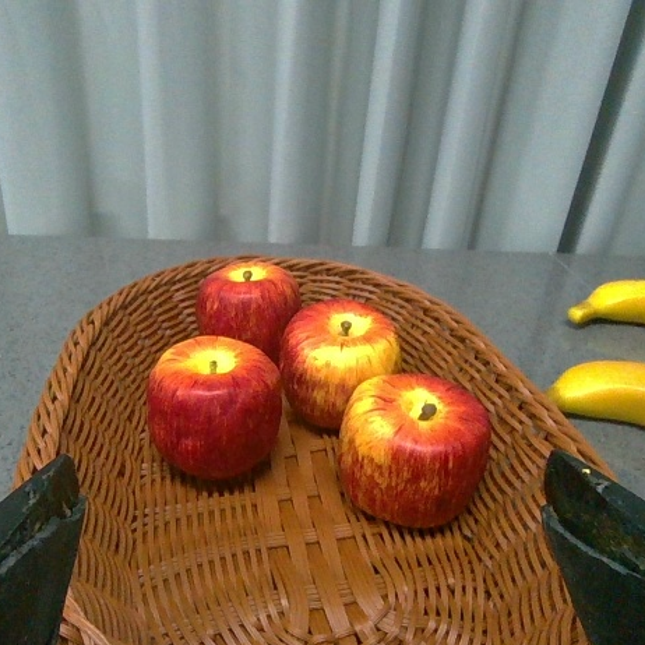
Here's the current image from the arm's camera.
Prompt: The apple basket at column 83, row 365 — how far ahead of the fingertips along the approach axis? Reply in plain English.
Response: The axial distance from the jaws to the apple basket at column 83, row 365 is 0.181 meters.

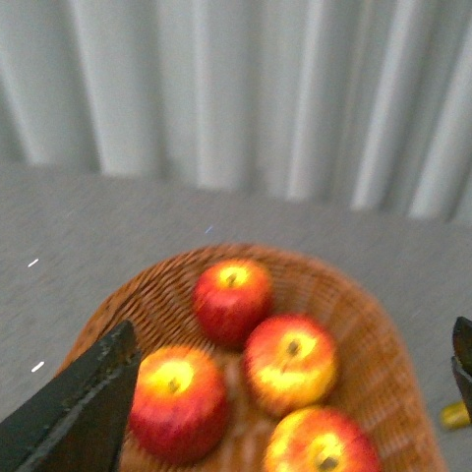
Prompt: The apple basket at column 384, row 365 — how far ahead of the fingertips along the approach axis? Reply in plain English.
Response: The axial distance from the jaws to the apple basket at column 384, row 365 is 0.124 meters.

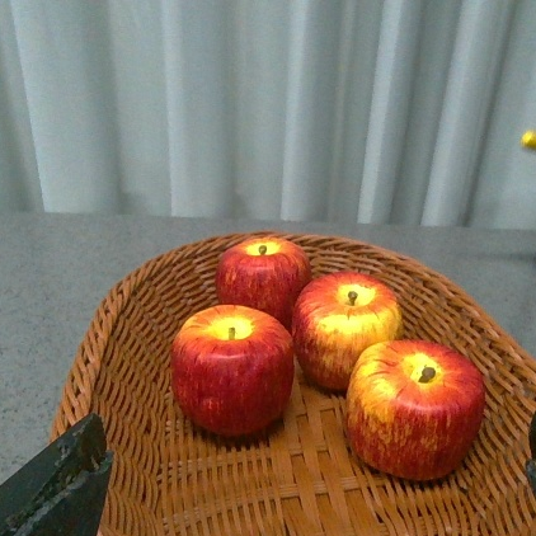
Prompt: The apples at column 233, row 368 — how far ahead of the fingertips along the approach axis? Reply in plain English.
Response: The axial distance from the jaws to the apples at column 233, row 368 is 0.129 meters.

